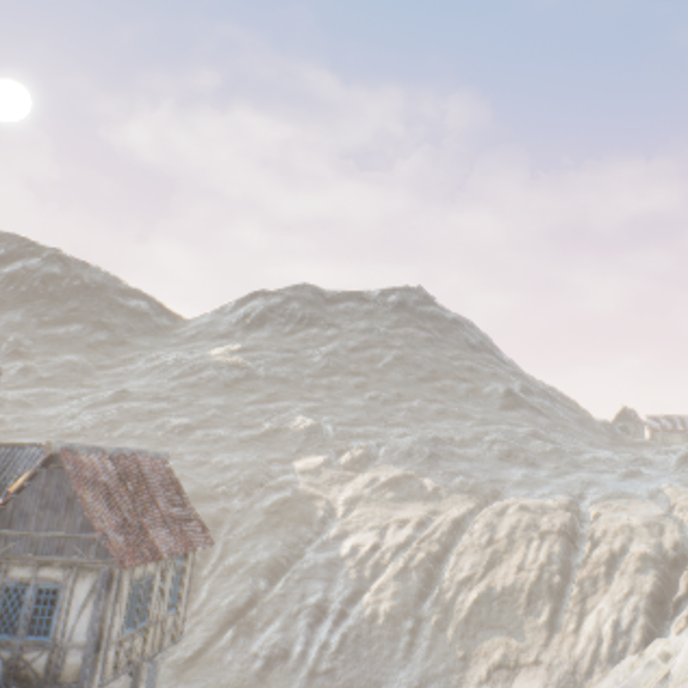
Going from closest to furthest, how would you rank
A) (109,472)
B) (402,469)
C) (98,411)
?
1. (109,472)
2. (402,469)
3. (98,411)

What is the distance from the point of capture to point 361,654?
4472 cm

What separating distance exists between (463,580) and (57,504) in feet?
116

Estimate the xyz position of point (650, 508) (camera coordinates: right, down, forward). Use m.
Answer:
(26.40, 13.89, 58.11)

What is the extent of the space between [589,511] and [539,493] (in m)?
5.82

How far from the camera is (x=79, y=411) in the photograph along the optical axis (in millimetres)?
86585

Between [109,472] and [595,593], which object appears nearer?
[109,472]

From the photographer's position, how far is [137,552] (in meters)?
21.6

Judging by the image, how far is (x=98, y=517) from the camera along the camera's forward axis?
21180 mm

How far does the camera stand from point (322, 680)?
42989 millimetres

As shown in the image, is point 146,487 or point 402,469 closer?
point 146,487

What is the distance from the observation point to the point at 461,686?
137 feet

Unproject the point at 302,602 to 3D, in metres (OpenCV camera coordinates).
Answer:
(-2.05, 16.54, 49.49)

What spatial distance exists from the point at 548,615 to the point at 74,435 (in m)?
53.7

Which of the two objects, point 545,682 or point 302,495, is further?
point 302,495

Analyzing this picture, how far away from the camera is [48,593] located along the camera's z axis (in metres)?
21.2

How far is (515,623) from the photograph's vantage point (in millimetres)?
45559

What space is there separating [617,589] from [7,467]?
37.6 meters

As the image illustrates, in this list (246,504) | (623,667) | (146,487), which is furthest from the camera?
(246,504)

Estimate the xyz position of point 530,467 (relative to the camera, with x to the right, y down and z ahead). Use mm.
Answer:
(21251, 13394, 77111)

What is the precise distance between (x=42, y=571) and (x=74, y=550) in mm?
1034

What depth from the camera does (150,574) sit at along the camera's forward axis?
76.4 ft

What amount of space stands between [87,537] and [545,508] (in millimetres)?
45393
